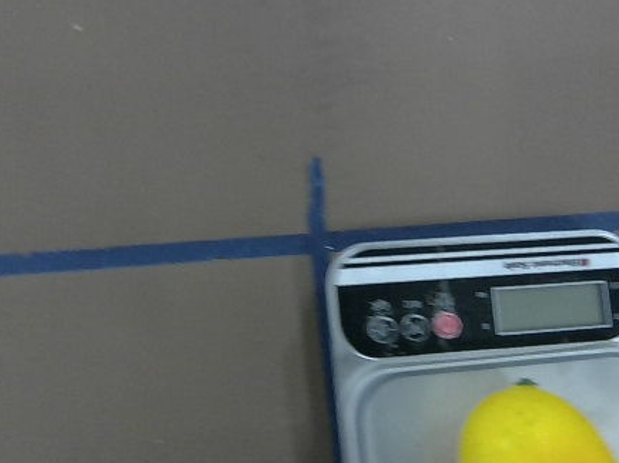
Operator: I want to know how far the spot at (545, 385) is from the camera.
Robot: 29.5 cm
Operator: Tell me the distance from the viewpoint to the spot at (23, 153).
Robot: 31.0 cm
Operator: What is the depth value of the spot at (188, 0)?
Robot: 32.2 cm
Operator: At what distance from the camera does the spot at (314, 67) appear?
Robot: 32.3 cm
Operator: How far back from the lens is the spot at (392, 442)?
Robot: 28.7 cm
Operator: How far is it from the spot at (545, 385) over to the spot at (392, 442)?
Robot: 7.4 cm
